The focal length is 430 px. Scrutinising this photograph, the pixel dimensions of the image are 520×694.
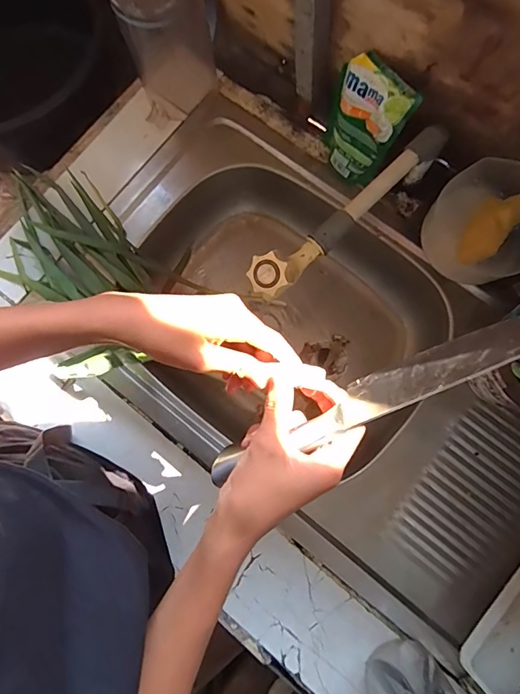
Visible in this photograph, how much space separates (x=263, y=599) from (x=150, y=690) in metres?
0.27

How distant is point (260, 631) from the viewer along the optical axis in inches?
21.73

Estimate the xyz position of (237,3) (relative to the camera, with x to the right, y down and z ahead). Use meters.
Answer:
(-0.034, -0.510, 0.612)

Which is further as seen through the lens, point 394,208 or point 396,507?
point 394,208

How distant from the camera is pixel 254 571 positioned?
56.5 centimetres

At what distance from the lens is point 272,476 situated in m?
0.31

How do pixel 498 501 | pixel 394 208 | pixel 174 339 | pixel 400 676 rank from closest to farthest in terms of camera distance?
pixel 174 339 < pixel 400 676 < pixel 498 501 < pixel 394 208

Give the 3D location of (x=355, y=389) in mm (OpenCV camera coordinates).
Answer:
(74, 33, 335)

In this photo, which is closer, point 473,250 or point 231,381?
point 231,381

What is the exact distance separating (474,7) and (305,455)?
0.44 meters

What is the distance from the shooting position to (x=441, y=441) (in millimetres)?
590

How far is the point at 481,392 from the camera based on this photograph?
56.6 centimetres

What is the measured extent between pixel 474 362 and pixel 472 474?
1.271 feet

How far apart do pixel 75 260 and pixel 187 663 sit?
54.1 centimetres

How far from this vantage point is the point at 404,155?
512 millimetres

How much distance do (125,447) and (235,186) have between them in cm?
44.7

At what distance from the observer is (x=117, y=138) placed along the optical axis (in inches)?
26.84

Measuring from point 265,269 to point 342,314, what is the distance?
30.5 centimetres

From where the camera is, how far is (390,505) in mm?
588

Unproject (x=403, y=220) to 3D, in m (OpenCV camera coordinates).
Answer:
(0.220, -0.195, 0.647)

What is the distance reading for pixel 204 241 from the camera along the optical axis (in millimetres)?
746

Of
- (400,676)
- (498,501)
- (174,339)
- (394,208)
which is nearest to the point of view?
(174,339)

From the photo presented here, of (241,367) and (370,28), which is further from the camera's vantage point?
(370,28)
